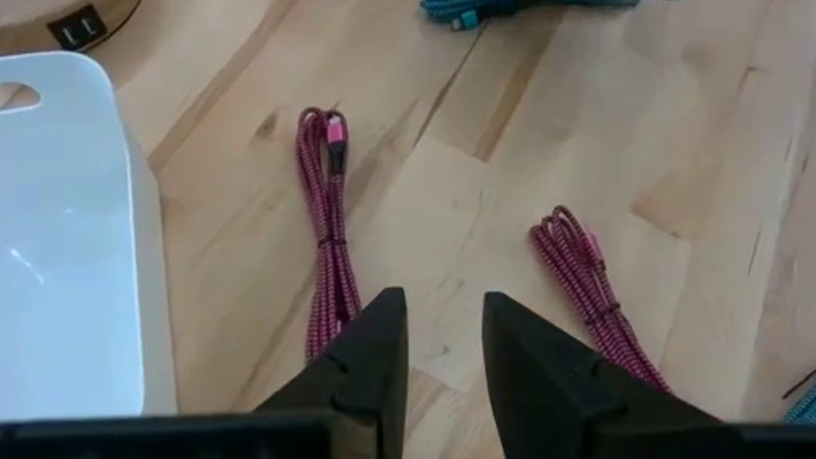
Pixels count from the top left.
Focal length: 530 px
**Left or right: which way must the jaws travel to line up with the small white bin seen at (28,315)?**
The small white bin seen at (28,315)? left.

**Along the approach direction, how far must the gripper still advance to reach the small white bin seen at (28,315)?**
About 13.0 centimeters.

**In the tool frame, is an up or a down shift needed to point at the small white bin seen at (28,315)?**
It's down.

